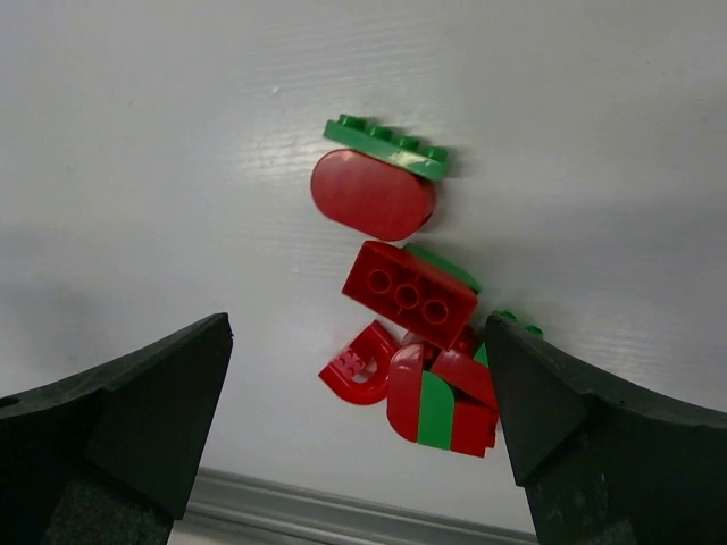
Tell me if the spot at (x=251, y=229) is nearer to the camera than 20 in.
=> Yes.
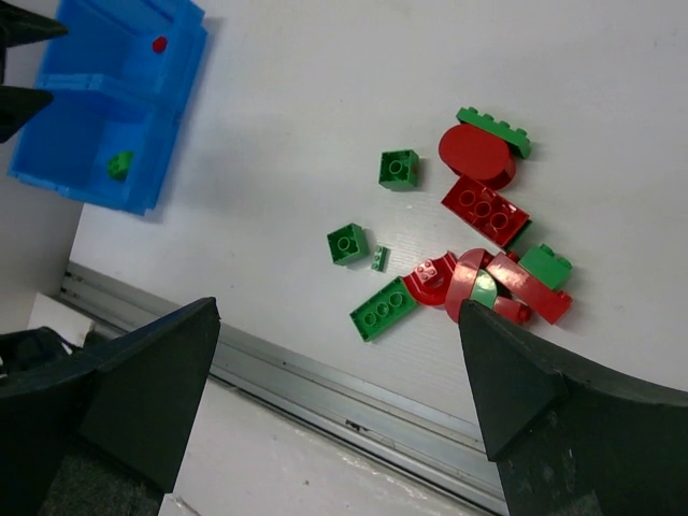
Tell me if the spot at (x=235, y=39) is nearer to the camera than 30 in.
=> Yes.
